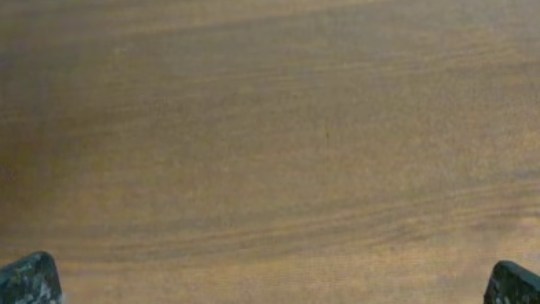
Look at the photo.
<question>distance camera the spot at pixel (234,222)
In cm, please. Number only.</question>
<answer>42.3</answer>
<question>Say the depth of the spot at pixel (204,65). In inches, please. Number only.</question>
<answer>19.9</answer>
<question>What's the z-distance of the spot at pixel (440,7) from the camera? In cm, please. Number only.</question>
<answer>49.2</answer>
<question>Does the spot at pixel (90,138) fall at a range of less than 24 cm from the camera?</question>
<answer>no</answer>
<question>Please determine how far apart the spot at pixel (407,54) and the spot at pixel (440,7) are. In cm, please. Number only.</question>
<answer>7.6</answer>
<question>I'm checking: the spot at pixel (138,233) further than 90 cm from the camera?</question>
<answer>no</answer>
